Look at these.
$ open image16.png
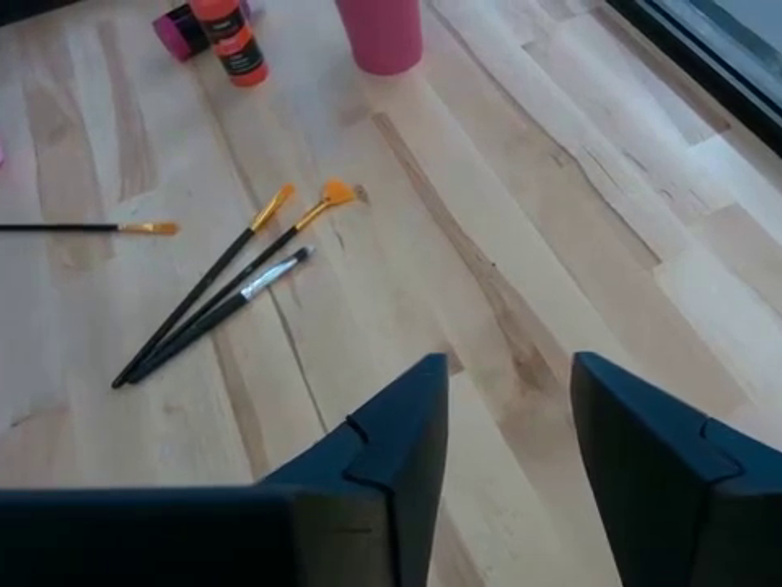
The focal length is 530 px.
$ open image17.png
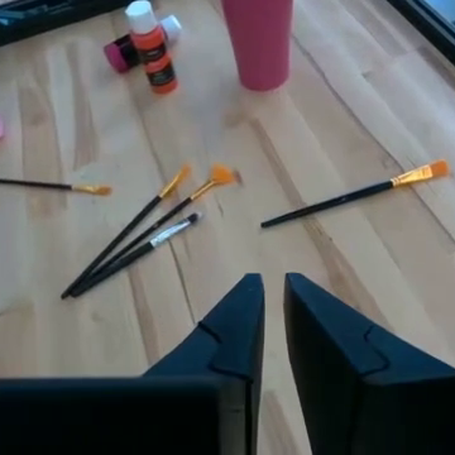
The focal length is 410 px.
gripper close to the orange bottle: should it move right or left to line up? Left
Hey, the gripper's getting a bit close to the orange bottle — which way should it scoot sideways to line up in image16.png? Left
